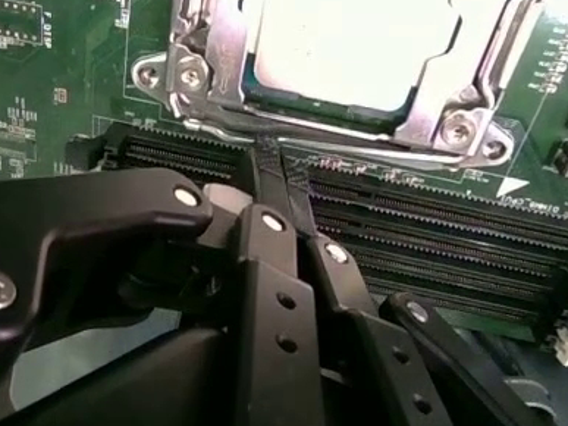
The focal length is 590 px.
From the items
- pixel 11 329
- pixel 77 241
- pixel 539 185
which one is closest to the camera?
pixel 11 329

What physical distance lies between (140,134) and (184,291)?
0.226ft

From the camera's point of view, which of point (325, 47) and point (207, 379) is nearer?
point (207, 379)

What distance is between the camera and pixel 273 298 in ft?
0.30

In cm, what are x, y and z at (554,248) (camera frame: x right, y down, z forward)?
(7.6, 1.0, 17.3)

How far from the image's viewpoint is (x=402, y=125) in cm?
15.1

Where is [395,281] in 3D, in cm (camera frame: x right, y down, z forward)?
(3.4, 2.1, 18.5)

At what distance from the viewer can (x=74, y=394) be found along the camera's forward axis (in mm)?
66

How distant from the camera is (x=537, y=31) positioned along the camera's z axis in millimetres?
144

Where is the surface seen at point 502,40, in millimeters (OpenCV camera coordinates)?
(50, -40, 140)

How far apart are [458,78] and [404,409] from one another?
0.09 metres

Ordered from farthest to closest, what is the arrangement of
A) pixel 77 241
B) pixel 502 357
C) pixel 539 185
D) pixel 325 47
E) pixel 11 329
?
pixel 502 357
pixel 539 185
pixel 325 47
pixel 77 241
pixel 11 329

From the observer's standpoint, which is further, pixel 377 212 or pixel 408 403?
pixel 377 212

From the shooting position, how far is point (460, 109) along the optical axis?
0.15 metres

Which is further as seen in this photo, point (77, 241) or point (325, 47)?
point (325, 47)

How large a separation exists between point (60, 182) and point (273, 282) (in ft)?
0.13

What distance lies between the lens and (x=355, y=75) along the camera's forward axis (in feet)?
0.47

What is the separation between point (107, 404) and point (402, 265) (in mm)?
128

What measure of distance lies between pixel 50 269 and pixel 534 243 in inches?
5.47

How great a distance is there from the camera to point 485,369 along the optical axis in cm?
11.3

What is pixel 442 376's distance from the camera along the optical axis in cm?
10.9

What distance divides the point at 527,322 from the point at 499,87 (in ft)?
0.26

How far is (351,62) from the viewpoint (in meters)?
0.14
